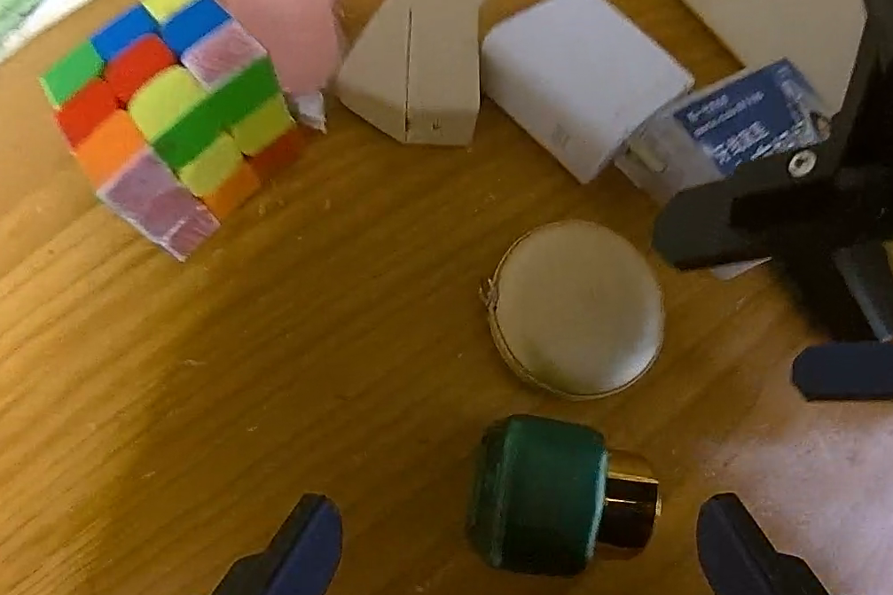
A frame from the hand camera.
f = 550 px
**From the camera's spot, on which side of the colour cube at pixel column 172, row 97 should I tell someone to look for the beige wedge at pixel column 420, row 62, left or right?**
Right

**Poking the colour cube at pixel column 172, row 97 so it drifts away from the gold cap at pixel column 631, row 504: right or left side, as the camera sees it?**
Right

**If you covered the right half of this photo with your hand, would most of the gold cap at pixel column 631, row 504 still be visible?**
No

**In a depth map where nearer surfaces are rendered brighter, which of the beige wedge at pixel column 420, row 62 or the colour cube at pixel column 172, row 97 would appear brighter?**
The colour cube

